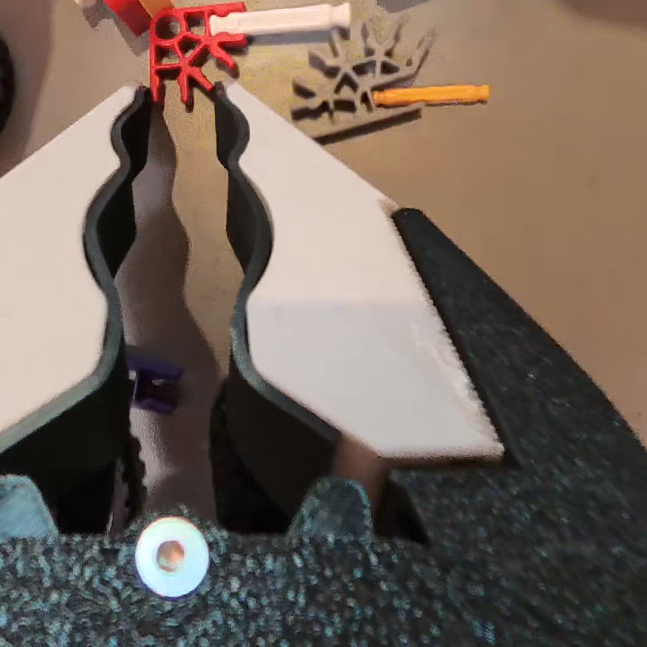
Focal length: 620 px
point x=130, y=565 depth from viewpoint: 55 millimeters.
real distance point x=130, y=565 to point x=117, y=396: 25 millimeters.
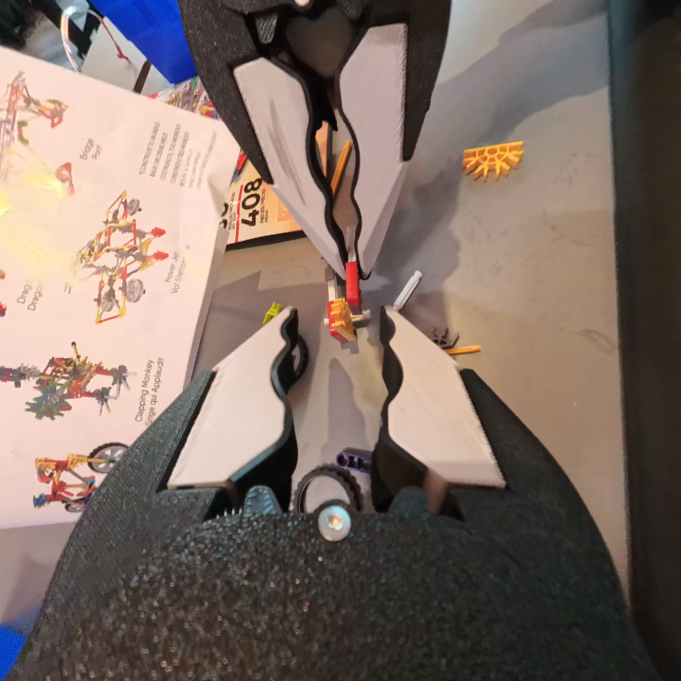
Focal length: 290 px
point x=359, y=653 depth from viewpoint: 38 millimeters.
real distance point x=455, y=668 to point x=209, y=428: 64 millimeters.
